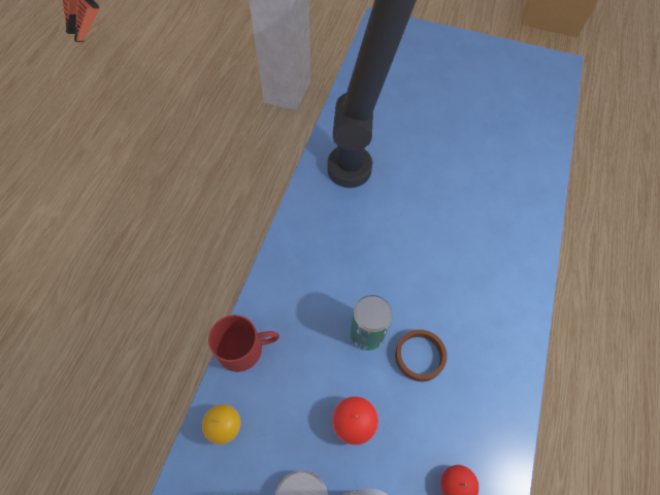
> I want to know how far pixel <344, 234> is from the camera. Report lengths in centimetres. No need to be exact. Reply in plain English.
Somewhere near 102 cm.
> What's the camera depth reading for the mug at <237, 342> in centimetres? No need to be exact. Reply in plain English.
The camera is 90 cm from the mug at <237, 342>.
> In this picture, how far from the camera is the can at <370, 322> in centimetres? No need to be exact. Reply in plain English.
Somewhere near 80 cm.
> Work out how far pixel <231, 410> is from the camera's viewpoint. Report lengths in centimetres. No need to be exact. Reply in plain English.
About 81 cm.
> Need the camera-distance difference: pixel <386, 106> minus pixel <327, 348>. Report lengths in centimetres. No need to be exact. Reply in plain English.
Pixel <386, 106> is 28 cm farther back.
> Can you tell how far pixel <371, 96> is from the camera in centimetres? No need to be exact. Reply in plain English.
Estimated at 85 cm.
> Quick one: depth of pixel <212, 343> in centimetres? No need to be exact. Reply in plain English.
I'd say 85 cm.
